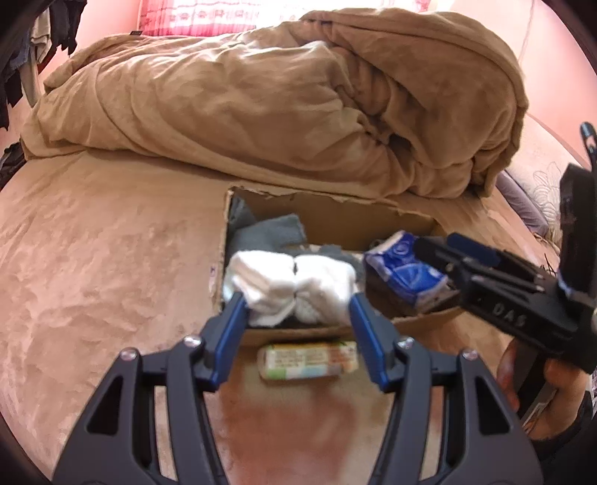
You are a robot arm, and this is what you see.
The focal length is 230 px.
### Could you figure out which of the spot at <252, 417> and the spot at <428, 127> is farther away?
I'd go with the spot at <428, 127>.

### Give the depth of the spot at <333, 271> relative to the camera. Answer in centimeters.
Close to 12.6cm.

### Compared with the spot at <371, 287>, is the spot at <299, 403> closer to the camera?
yes

